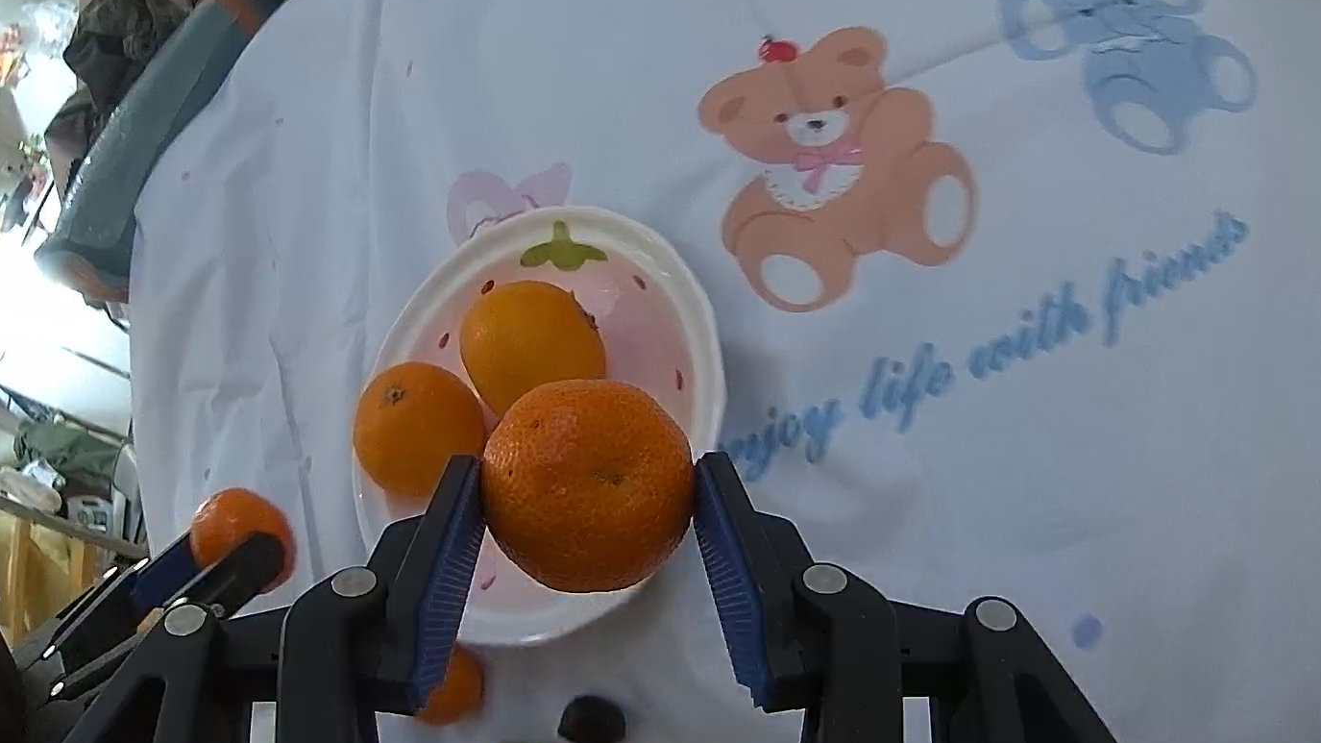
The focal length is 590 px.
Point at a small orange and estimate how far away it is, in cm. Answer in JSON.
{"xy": [589, 467], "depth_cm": 11.0}
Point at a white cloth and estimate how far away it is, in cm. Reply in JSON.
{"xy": [577, 24], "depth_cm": 34.7}
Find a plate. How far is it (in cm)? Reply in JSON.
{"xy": [625, 276], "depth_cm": 25.8}
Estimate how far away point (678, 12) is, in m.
0.302
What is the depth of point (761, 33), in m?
0.265
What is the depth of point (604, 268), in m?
0.267
